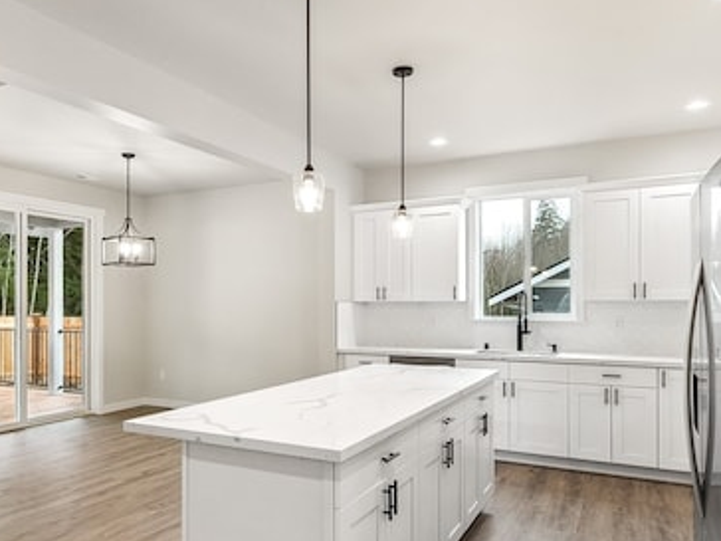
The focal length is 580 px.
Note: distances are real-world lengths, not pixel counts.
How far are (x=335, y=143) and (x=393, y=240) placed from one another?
113 centimetres

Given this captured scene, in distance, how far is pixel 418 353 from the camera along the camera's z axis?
5.38 meters

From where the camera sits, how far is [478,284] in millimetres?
5804

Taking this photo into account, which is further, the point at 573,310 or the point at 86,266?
the point at 86,266

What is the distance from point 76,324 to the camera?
6681mm

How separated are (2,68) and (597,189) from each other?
444cm

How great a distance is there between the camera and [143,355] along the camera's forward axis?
744 centimetres

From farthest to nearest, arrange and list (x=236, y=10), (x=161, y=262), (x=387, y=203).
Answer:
(x=161, y=262) → (x=387, y=203) → (x=236, y=10)

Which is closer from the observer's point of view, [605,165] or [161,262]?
[605,165]

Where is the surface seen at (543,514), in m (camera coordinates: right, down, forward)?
(1.16, 1.57, 3.75)

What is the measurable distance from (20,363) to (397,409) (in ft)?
16.8

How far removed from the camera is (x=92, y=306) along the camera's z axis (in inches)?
266

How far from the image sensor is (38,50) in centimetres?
291

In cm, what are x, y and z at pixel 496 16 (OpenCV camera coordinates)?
(69, -131, 319)

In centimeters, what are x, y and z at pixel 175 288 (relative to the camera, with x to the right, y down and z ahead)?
(-241, 24, 734)

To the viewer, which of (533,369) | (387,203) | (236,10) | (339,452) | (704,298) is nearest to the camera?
(339,452)

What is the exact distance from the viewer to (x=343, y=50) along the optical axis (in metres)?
3.54

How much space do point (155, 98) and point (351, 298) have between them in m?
3.07

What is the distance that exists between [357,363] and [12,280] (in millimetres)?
3795

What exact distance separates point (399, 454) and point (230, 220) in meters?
5.21

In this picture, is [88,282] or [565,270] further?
[88,282]

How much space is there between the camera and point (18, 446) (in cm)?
509

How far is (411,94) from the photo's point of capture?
4275mm
